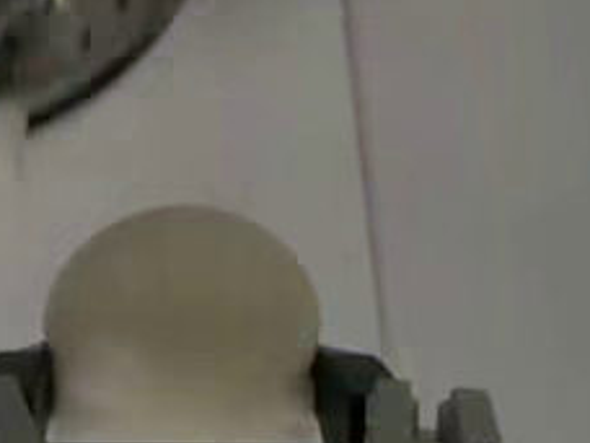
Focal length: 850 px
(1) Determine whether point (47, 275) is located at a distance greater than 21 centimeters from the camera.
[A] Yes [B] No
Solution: A
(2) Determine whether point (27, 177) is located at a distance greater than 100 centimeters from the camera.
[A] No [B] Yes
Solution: A
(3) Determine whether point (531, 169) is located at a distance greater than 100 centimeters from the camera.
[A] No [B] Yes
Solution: A
